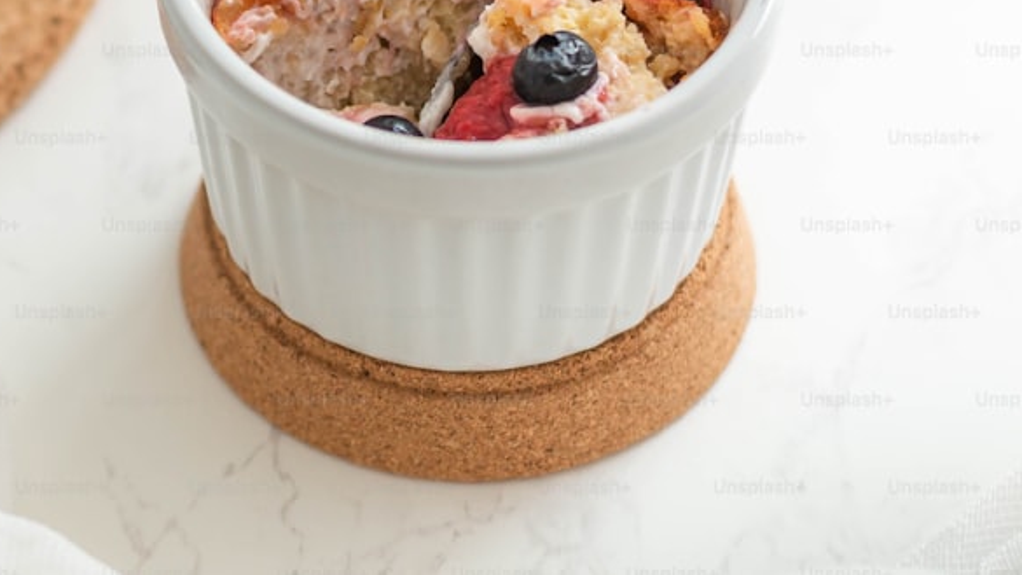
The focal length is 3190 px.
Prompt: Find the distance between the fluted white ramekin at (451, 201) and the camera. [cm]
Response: The depth is 42.4cm.

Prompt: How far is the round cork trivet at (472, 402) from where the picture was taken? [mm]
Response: It's 461mm away.

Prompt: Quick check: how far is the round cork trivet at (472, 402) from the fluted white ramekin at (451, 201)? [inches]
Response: 1.9in

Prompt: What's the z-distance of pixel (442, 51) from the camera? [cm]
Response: Around 45.6cm.

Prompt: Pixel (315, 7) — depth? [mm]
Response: 459mm or so.

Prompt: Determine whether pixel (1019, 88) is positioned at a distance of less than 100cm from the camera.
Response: Yes.

